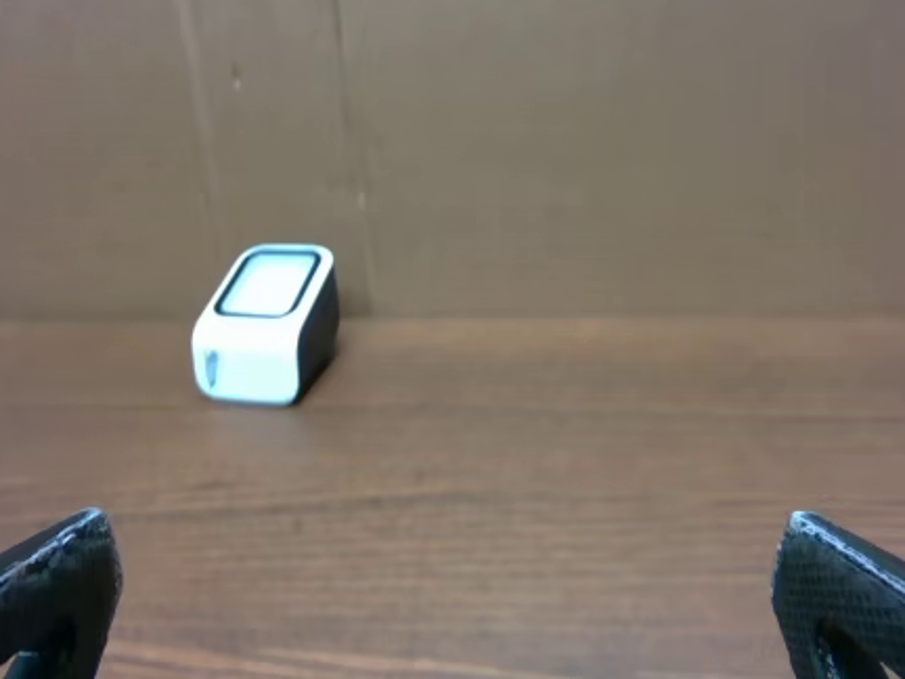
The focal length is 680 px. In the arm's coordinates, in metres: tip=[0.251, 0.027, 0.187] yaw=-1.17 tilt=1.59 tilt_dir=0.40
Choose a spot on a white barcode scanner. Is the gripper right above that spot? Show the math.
White barcode scanner: pixel (265, 332)
Going straight down, the gripper lands: below the image
Error right in the image ~ -0.145 m
Error up in the image ~ 0.383 m
Image right, in the arm's axes = (cos(yaw), sin(yaw)) = (cos(-1.17), sin(-1.17)) = (0.390, -0.921)
Image up, in the arm's axes = (-sin(yaw), cos(yaw)) = (0.921, 0.390)
Move = error right * image right + error up * image up = -0.145 * (0.390, -0.921) + 0.383 * (0.921, 0.390) = (0.296, 0.283) m
New position = tip + move = (0.251, 0.027) + (0.296, 0.283) = (0.547, 0.310) m
Distance to move = sqrt(0.296**2 + 0.283**2) = 0.410 m
Lined up (within 0.02 m)? 0.410 >= 0.02, so no
